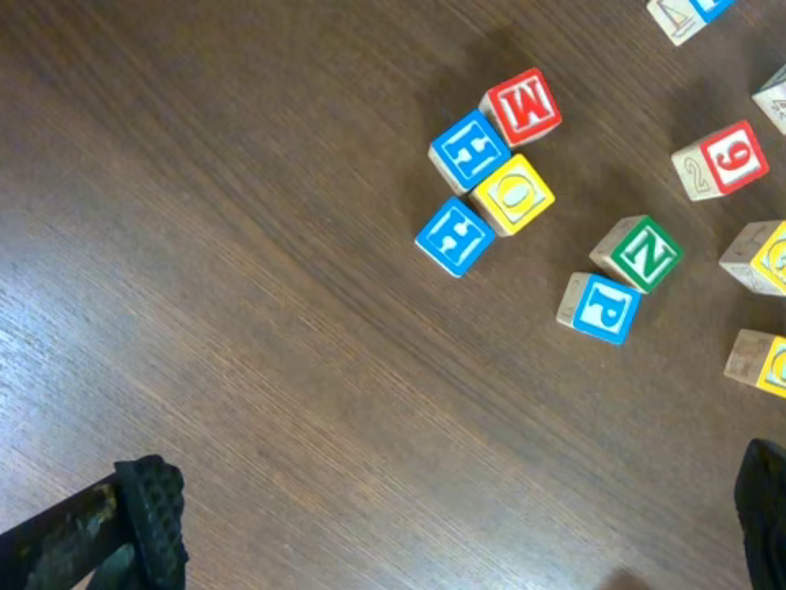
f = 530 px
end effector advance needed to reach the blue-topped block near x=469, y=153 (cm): 20.3
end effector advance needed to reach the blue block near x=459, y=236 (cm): 18.6
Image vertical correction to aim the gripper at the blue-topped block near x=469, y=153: up
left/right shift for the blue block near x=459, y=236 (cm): 0.8 right
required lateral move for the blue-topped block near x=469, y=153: right
